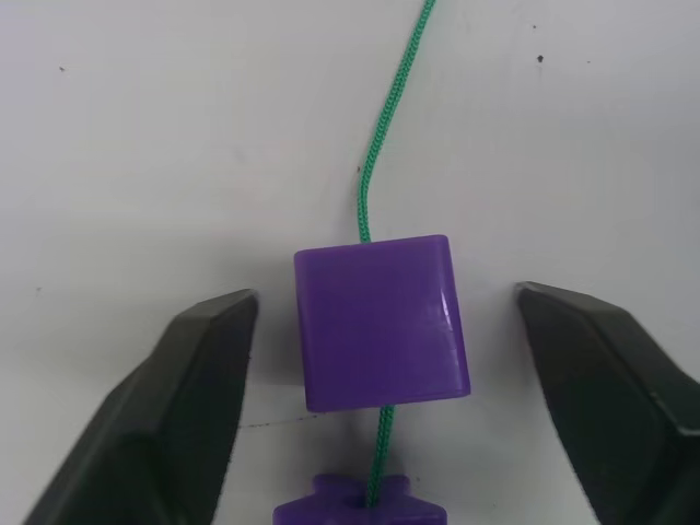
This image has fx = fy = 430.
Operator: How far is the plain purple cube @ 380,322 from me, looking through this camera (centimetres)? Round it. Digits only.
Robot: 8
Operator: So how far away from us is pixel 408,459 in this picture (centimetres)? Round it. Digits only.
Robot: 10
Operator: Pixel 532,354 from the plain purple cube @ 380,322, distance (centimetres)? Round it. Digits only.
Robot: 4
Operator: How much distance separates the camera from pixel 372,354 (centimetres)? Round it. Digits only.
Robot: 8
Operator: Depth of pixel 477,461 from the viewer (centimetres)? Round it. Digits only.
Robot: 10
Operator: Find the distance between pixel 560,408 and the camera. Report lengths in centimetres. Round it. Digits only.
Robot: 8
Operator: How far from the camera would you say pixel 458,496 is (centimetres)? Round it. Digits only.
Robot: 10
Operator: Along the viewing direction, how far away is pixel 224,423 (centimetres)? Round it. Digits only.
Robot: 8
